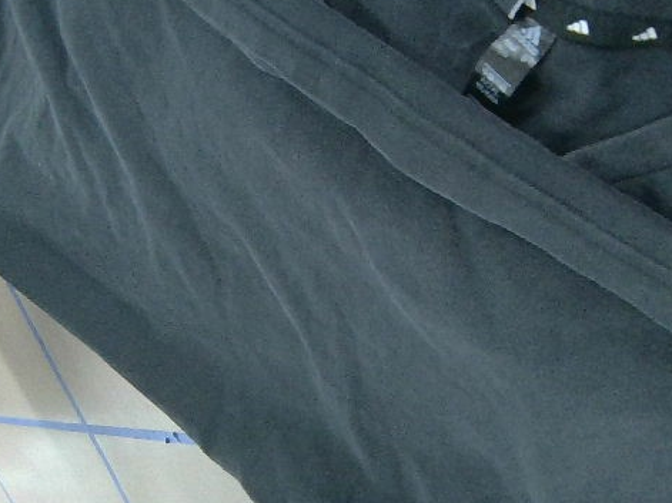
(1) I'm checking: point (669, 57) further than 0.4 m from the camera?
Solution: Nope.
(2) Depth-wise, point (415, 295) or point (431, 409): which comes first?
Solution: point (415, 295)
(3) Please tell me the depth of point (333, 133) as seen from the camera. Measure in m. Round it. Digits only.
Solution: 0.27
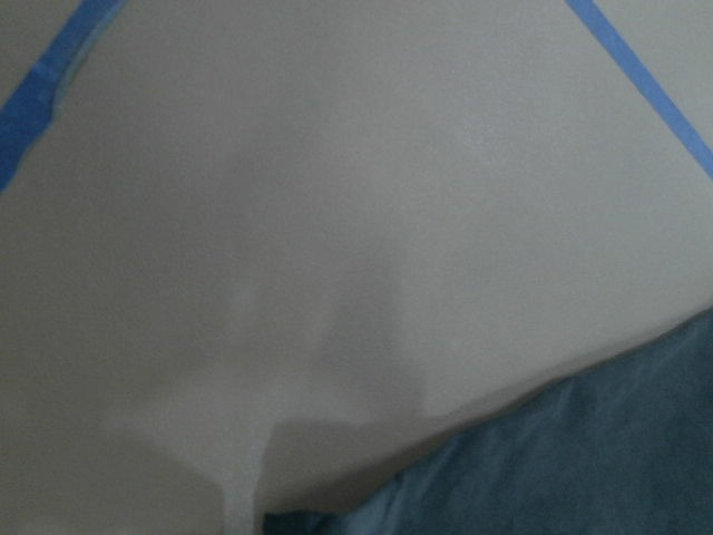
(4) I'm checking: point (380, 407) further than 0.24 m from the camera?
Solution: Nope.
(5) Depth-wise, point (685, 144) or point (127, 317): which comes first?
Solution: point (127, 317)
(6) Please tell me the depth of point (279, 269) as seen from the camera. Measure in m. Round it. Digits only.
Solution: 0.16
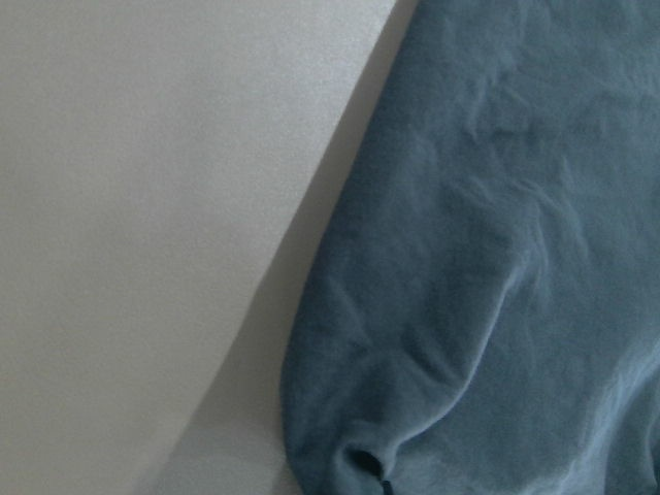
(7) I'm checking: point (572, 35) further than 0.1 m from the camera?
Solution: Yep.
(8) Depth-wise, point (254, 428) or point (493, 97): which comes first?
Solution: point (254, 428)
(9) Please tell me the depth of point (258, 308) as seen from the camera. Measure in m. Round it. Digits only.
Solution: 0.16
